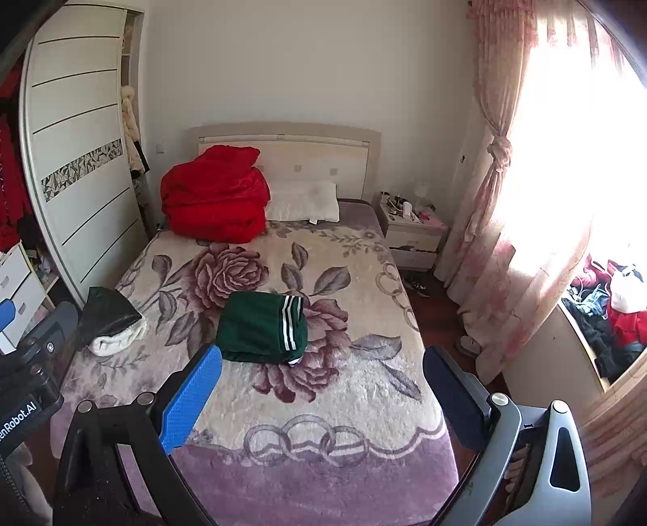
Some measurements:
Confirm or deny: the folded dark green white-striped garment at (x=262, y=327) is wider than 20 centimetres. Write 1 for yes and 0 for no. 1
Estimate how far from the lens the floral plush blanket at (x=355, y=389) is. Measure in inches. 29.1 inches
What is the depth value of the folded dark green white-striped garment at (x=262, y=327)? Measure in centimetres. 80.1 centimetres
